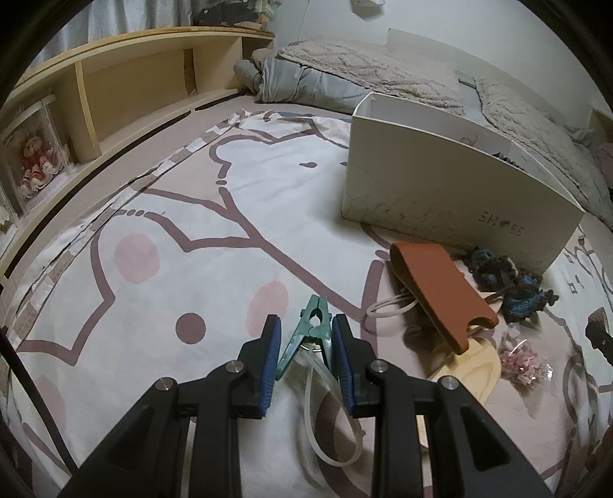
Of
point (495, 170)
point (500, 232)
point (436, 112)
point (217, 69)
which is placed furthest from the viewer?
point (217, 69)

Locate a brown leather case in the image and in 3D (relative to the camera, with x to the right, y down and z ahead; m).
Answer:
(441, 291), at (0.093, 0.020, 0.141)

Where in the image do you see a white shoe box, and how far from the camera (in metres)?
[452,192], 0.182 metres

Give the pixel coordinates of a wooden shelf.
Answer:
[115, 88]

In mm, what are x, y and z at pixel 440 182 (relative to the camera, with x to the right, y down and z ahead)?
(124, -74, 181)

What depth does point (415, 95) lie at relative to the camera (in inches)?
22.06

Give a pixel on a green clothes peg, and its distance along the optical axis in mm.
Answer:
(311, 330), 113 mm

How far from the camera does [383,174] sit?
0.198m

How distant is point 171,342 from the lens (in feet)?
0.434

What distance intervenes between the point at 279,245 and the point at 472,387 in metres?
0.187

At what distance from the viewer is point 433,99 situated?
54.8cm

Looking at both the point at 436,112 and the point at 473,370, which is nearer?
the point at 473,370

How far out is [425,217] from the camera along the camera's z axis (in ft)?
0.702

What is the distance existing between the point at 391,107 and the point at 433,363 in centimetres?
40.7

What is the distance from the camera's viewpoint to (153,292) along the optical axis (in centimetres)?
15.4

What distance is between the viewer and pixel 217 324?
147 millimetres

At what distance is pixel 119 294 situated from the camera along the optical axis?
14.6 centimetres

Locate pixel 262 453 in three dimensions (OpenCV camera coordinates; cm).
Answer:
(-2.3, 10.3, 9.5)

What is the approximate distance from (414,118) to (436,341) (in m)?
0.385

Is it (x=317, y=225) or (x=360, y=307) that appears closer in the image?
(x=360, y=307)

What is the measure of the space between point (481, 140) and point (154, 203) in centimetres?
53.4
